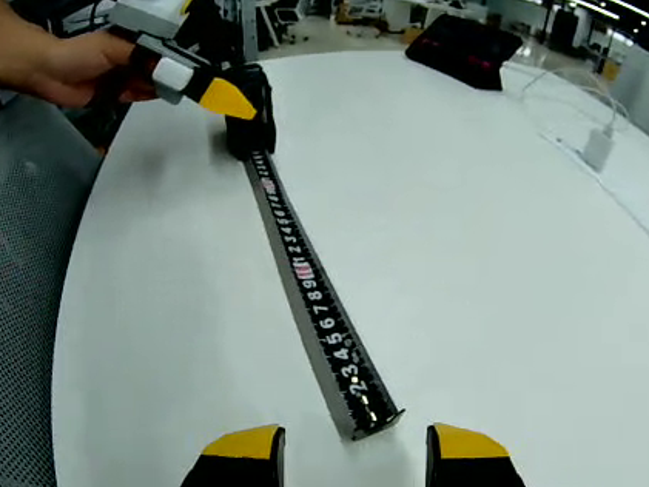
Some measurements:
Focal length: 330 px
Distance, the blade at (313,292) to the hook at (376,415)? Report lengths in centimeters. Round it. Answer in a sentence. The distance is about 8 cm.
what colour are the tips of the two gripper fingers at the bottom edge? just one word yellow
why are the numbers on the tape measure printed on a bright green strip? the strip is black, not green
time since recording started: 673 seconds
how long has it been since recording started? 673 seconds
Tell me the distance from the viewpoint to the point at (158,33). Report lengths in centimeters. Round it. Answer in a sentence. It's about 22 cm away.
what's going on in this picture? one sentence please a tape measure is pulled out across a table in an office, with a hand holding a gripper-like tool by its case.
